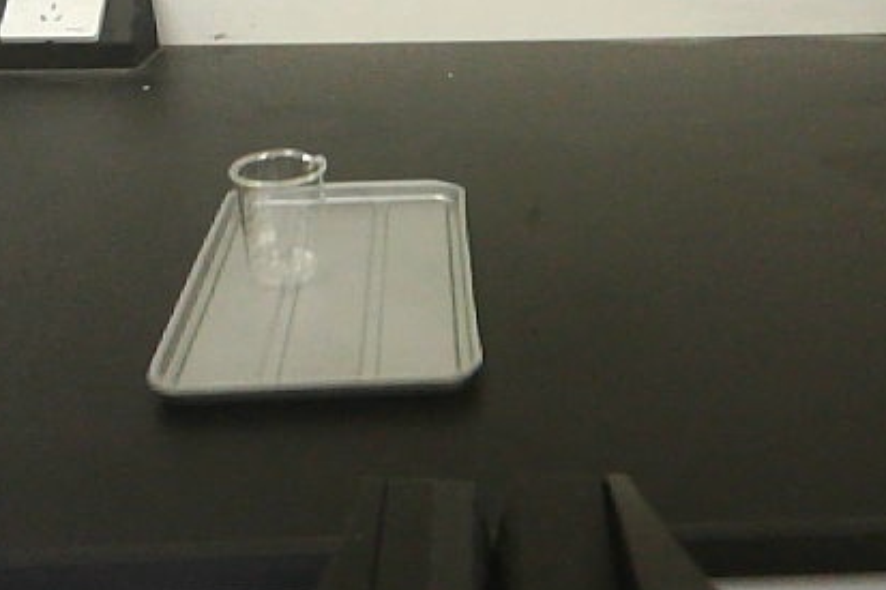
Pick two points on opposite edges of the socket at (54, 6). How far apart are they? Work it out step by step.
Real size ≈ 8.8 cm
Endpoints: (5, 6), (104, 6)
Size in the image = 104 − 5 = 99 px
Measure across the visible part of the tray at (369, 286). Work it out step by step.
Real size ≈ 14.8 cm
Endpoints: (180, 293), (471, 283)
Size in the image = √((471 − 180)² + (293 − 283)²) = 291 px
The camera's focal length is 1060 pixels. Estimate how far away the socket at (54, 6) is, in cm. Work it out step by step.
Depth = focal length × real size / size in the image = 1060 × 8.8 / 99 = 94.2 cm
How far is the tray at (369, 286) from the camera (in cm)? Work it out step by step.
Depth = focal length × real size / size in the image = 1060 × 14.8 / 291 = 53.9 cm
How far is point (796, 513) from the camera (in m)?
0.403
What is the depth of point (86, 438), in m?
0.446
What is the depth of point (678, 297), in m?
0.559
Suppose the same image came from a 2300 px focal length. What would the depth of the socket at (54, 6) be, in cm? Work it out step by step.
Depth = focal length × real size / size in the image = 2300 × 8.8 / 99 = 204.4 cm
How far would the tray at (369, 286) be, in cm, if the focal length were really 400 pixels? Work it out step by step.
Depth = focal length × real size / size in the image = 400 × 14.8 / 291 = 20.3 cm
